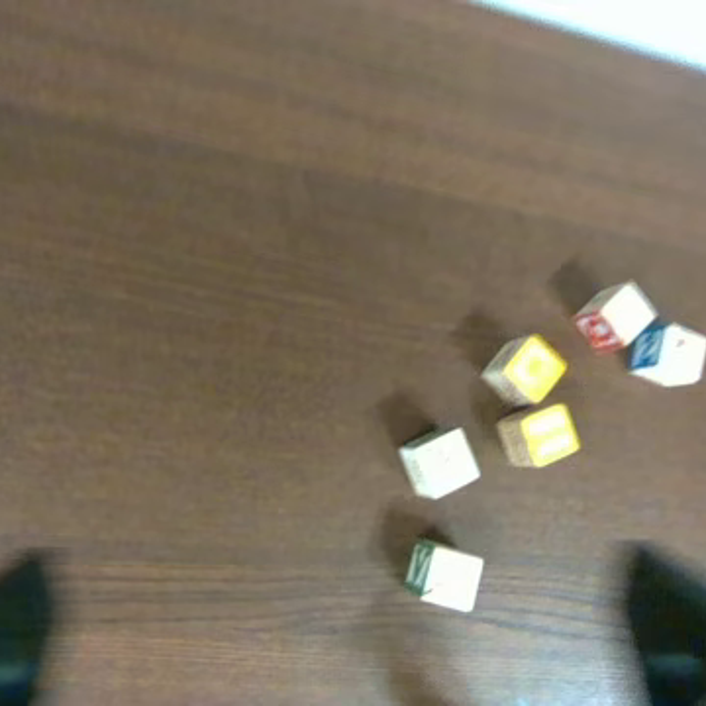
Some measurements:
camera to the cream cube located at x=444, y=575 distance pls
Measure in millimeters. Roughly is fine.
349 millimetres

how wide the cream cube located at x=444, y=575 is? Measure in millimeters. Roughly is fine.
38 millimetres

